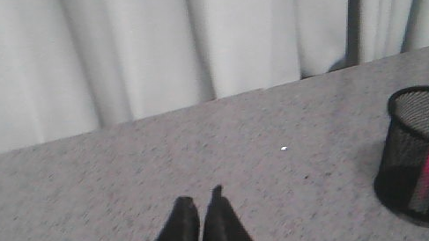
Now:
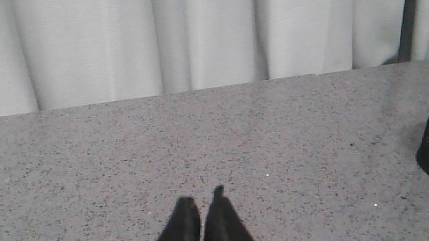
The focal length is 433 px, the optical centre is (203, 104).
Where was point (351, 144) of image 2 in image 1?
[306, 177]
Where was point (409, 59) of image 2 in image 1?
[357, 60]
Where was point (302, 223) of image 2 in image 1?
out of view
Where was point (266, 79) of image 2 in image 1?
[212, 99]
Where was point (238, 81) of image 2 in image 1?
[182, 103]
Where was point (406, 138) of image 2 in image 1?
[362, 164]
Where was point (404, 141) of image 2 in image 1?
[360, 167]
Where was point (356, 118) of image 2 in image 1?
[309, 141]
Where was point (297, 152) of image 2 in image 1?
[250, 193]
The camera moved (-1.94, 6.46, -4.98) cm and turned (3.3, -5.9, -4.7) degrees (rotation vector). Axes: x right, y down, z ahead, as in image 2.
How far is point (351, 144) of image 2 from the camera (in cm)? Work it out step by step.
In image 1: (306, 177)
Lens distortion: small
Corrected for the turn = (306, 177) rotated by (-3.3, 5.9, 4.7) degrees = (348, 216)
Disparity in y = 216 - 144 = 72 px
Pixels from centre = 216 - 104 = 112 px
Depth = (focal length · move down - pixels from centre · move ahead) / disparity = (433 · 6.46 - 112 · (-4.98)) / 72 = (2797.18 - (-557.76)) / 72 = 3354.94 / 72 = 46.6 cm
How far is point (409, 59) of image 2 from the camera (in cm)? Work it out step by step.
In image 1: (357, 60)
Lens distortion: small
Corrected for the turn = (357, 60) rotated by (-3.3, 5.9, 4.7) degrees = (411, 99)
Disparity in y = 99 - 59 = 40 px
Pixels from centre = 99 - 104 = -5 px
Depth = (focal length · move down - pixels from centre · move ahead) / disparity = (433 · 6.46 - (-5) · (-4.98)) / 40 = (2797.18 - 24.9) / 40 = 2772.28 / 40 = 69.3 cm
